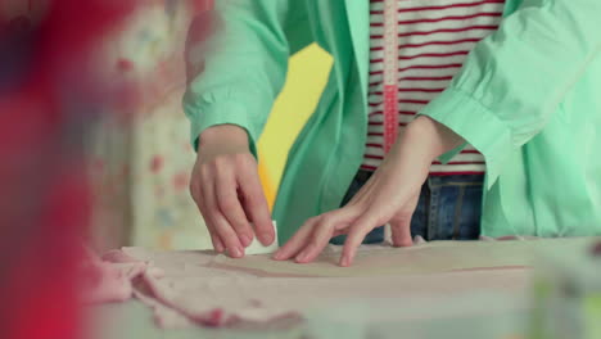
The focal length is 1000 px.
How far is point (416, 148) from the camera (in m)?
1.209
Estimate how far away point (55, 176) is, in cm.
57.7
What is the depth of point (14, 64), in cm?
57.5
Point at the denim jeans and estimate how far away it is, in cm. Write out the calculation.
Location: (435, 208)
Opposite edges: (342, 204), (480, 206)
Size in pixels = sqrt((480 - 342)^2 + (206 - 204)^2) = 138 px
Actual size ≈ 20.0 cm
Depth = focal length * actual size / size in pixels = 1000 * 20.0 / 138 = 144.9 cm
